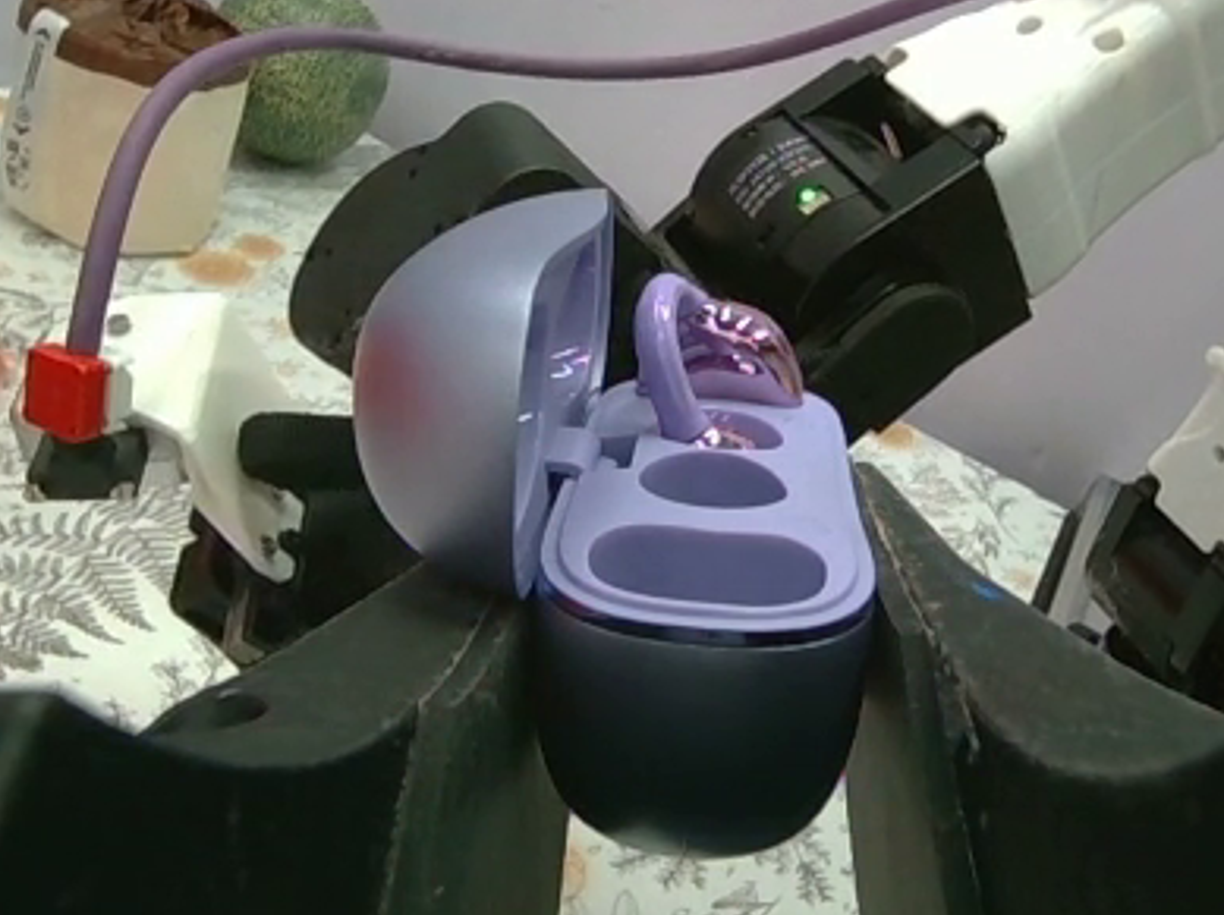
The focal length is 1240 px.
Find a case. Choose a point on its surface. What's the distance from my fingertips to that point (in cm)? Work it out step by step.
Where the fingertips would meet: pixel (709, 484), depth ≈ 14.9 cm
Case: pixel (700, 583), depth ≈ 10.0 cm
Forward = object depth - fingertip depth = 10.0 - 14.9 = -4.9 cm
Right of the fingertips ≈ 0.0 cm
Down from the fingertips ≈ 0.2 cm
Total distance = √(forward² + right² + down²) = √((-4.9)² + 0.0² + 0.2²) = 4.9 cm
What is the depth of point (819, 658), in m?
0.090
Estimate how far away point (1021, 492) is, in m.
0.778
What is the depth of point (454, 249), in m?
0.104
